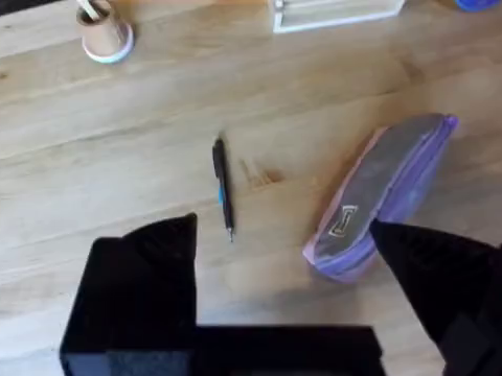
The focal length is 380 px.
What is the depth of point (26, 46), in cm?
59.3
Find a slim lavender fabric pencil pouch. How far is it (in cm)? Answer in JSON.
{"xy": [382, 192], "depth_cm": 39.3}
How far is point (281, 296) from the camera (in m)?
0.463
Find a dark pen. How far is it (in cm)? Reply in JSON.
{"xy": [219, 146], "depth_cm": 50.7}
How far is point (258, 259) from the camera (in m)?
0.476
